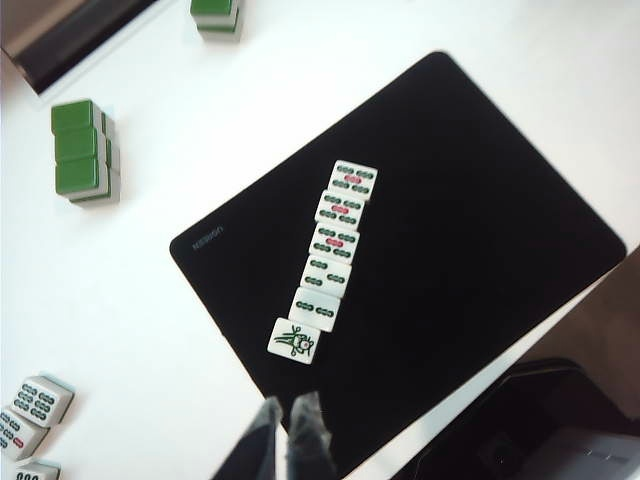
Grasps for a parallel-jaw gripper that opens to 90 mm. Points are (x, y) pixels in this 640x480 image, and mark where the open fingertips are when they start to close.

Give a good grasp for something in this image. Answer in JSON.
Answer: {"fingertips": [[301, 249], [363, 269]]}

